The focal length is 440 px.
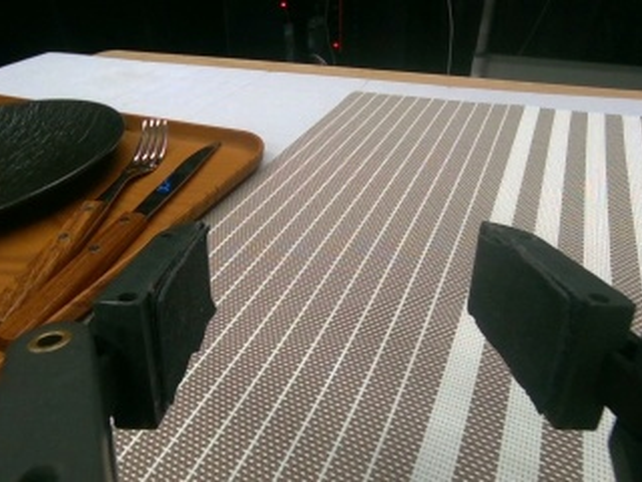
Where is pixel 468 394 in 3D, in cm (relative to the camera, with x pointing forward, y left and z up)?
(15.7, -5.2, -5.5)

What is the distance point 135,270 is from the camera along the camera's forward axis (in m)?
0.08

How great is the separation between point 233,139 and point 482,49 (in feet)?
4.83

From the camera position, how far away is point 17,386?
2.15 inches

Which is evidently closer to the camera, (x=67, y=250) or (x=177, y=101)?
(x=67, y=250)

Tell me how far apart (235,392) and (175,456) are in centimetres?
2.9

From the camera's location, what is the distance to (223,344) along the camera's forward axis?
180 millimetres

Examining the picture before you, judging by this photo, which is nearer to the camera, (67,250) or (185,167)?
(67,250)

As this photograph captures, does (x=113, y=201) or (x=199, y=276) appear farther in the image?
(x=113, y=201)

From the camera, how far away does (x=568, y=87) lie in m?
0.45

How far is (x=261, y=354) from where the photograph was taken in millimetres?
174

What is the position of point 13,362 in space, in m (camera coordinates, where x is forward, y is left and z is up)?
(0.059, 0.043, -0.017)

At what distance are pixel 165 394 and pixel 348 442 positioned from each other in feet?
0.29

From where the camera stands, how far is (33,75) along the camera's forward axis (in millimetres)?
546

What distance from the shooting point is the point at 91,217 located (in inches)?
9.55

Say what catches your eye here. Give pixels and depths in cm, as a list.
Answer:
- placemat [384,231]: 23.6 cm
- fork [117,185]: 28.0 cm

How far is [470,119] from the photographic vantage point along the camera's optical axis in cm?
34.8

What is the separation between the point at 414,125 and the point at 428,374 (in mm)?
233
